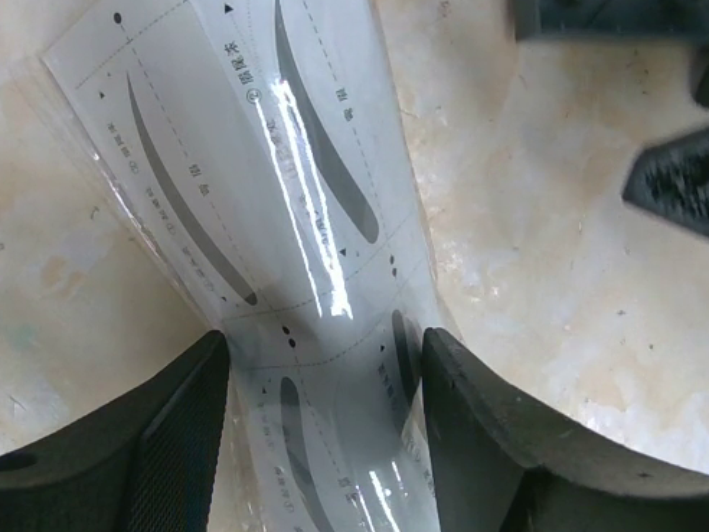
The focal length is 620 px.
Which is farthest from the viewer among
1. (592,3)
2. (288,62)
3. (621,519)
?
(592,3)

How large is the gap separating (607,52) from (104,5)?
129 mm

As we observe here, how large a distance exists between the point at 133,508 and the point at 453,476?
5.8cm

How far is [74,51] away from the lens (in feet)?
0.416

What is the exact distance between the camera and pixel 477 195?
166 millimetres

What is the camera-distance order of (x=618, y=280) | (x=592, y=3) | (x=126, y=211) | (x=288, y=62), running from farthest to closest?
(x=618, y=280)
(x=592, y=3)
(x=126, y=211)
(x=288, y=62)

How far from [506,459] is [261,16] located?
0.084m

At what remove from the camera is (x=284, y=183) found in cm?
11.9

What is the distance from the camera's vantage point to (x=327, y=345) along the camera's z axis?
129mm

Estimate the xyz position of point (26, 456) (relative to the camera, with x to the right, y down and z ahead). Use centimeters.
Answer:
(-4.0, 2.3, 7.4)

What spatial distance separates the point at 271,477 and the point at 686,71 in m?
0.159

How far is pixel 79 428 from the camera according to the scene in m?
0.087

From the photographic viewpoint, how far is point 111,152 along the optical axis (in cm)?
13.2

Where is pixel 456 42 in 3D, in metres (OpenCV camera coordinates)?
(0.025, -0.057, 0.159)

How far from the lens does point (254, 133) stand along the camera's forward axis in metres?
0.116

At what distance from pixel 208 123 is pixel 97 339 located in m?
0.061

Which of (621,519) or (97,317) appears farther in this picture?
(97,317)

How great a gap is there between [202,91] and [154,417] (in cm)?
6.0

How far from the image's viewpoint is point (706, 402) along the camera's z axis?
0.199m

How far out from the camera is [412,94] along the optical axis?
157mm

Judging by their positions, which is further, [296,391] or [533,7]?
[533,7]

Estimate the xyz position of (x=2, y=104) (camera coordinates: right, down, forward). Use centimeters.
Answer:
(-7.6, -3.5, 13.0)

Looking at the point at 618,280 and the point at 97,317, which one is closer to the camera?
the point at 97,317
